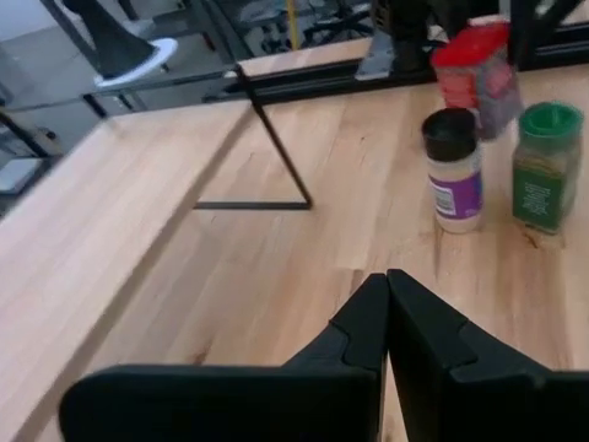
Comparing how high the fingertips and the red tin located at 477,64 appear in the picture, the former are lower.
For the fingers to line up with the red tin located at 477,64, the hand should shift 8.8 cm right.
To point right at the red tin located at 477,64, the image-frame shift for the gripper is up.
